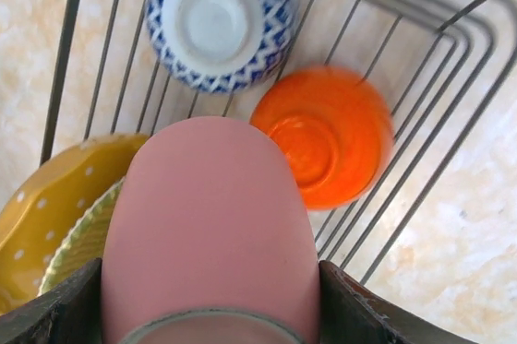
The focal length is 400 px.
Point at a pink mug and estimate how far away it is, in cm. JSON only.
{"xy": [210, 269], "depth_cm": 10.6}
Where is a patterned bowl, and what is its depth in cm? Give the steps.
Position in the image: (222, 29)
Edge pixels: (151, 41), (291, 41)
Span in pixels = 291 - 151 = 140 px
Physical span ≈ 9.9 cm
Distance = focal length × physical span / span in pixels = 400 × 9.9 / 140 = 28.3 cm
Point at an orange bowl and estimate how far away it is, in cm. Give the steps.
Position in the image: (322, 115)
Edge pixels: (292, 73), (369, 188)
Span in pixels = √((369 - 292)² + (188 - 73)²) = 138 px
Physical span ≈ 9.7 cm
Distance = focal length × physical span / span in pixels = 400 × 9.7 / 138 = 28.1 cm
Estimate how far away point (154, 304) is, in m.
0.104
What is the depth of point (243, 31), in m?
0.258
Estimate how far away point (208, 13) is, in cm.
25.5
